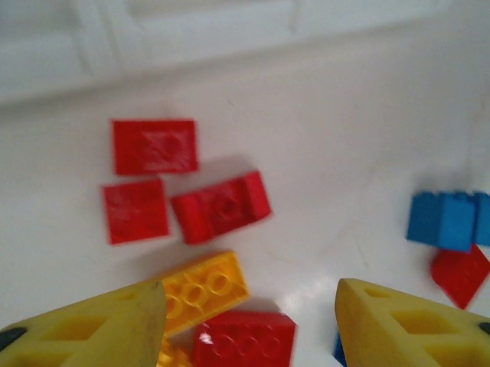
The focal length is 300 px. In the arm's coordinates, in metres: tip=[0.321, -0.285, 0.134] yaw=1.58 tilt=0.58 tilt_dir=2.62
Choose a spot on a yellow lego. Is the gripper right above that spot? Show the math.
Yellow lego: at (207, 287)
Spot straight below the gripper: (201, 247)
Offset right in the image ≈ 0.003 m
Offset up in the image ≈ -0.024 m
Image right, in the arm's axes = (cos(yaw), sin(yaw)) = (cos(1.58), sin(1.58)) = (-0.009, 1.000)
Image up, in the arm's axes = (-sin(yaw), cos(yaw)) = (-1.000, -0.009)
Move = offset right × image right + offset up × image up = 0.003 × (-0.009, 1.000) + (-0.024) × (-1.000, -0.009) = (0.024, 0.003) m
Goal = tip + move = (0.321, -0.285) + (0.024, 0.003) = (0.345, -0.282) m
Length of the move = √(0.024² + 0.003²) = 0.024 m
Lined up (within 0.02 m)? 0.024 ≥ 0.02, so no
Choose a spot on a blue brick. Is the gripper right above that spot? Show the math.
Blue brick: at (442, 217)
Spot straight below the gripper: (201, 247)
Offset right in the image ≈ 0.178 m
Offset up in the image ≈ 0.012 m
Image right, in the arm's axes = (cos(yaw), sin(yaw)) = (cos(1.58), sin(1.58)) = (-0.009, 1.000)
Image up, in the arm's axes = (-sin(yaw), cos(yaw)) = (-1.000, -0.009)
Move = offset right × image right + offset up × image up = 0.178 × (-0.009, 1.000) + 0.012 × (-1.000, -0.009) = (-0.014, 0.178) m
Goal = tip + move = (0.321, -0.285) + (-0.014, 0.178) = (0.307, -0.107) m
Length of the move = √((-0.014)² + 0.178²) = 0.179 m
Lined up (within 0.02 m)? 0.179 ≥ 0.02, so no
